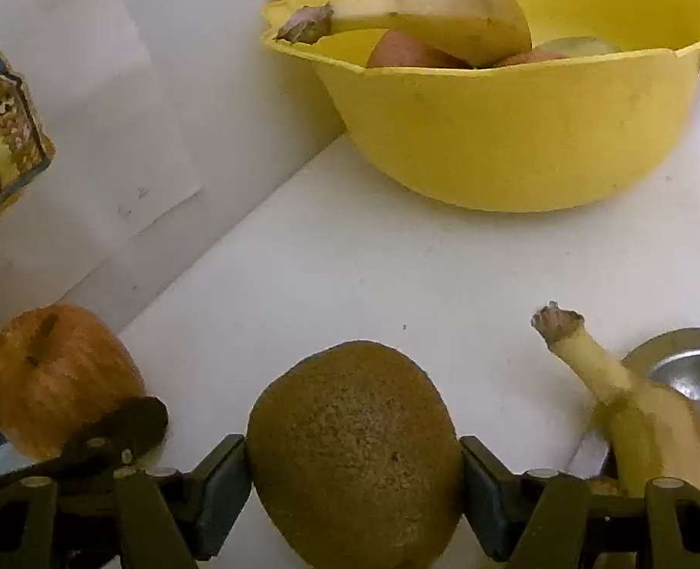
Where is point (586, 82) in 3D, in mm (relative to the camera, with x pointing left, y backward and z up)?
(-71, -156, 62)

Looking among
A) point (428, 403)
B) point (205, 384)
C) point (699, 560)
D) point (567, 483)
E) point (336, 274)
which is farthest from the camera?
point (336, 274)

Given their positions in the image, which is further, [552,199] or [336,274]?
[336,274]

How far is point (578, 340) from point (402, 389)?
2.60 inches

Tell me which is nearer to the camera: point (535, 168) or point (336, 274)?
point (535, 168)

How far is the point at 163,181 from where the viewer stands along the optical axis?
26.2 cm

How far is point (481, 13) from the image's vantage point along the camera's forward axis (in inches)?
7.25

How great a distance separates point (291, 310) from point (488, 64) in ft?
0.431

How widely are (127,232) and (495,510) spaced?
0.707 ft

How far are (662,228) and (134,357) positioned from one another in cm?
24.4

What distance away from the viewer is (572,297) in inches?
8.40

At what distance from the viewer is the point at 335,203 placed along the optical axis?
0.287 meters

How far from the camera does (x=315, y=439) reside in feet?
0.387

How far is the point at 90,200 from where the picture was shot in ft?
0.769

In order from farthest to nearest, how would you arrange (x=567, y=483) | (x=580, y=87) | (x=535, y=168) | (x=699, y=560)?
1. (x=535, y=168)
2. (x=580, y=87)
3. (x=567, y=483)
4. (x=699, y=560)

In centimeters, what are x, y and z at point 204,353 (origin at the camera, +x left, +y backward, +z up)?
(6.3, -24.1, -3.0)

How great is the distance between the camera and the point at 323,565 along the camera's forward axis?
0.388 ft

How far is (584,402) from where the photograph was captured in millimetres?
183

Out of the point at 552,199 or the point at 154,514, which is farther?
the point at 552,199

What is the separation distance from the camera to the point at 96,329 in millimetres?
204

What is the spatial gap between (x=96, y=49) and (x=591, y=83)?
0.192 m

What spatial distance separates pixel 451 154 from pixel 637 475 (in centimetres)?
13.0

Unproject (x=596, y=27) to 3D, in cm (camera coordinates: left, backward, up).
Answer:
(-13.5, -27.3, 14.4)
